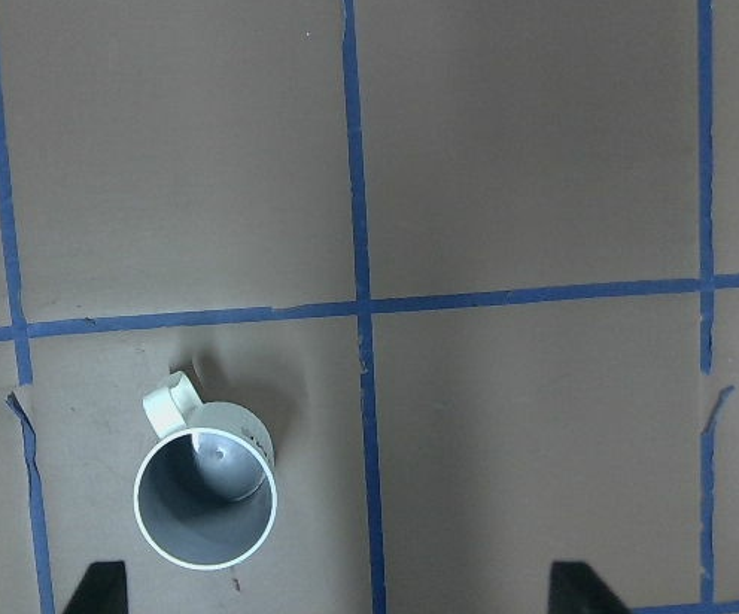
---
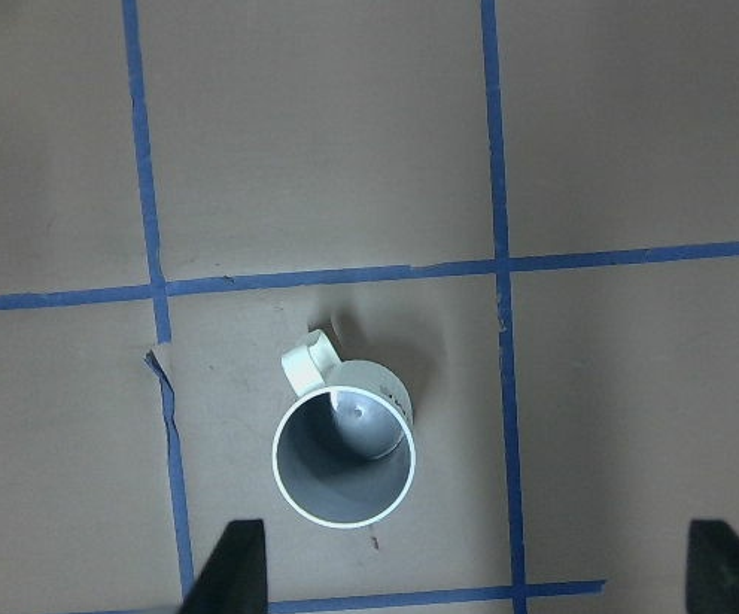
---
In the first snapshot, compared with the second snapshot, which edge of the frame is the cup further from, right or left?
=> Right
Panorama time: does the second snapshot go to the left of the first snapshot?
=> Yes
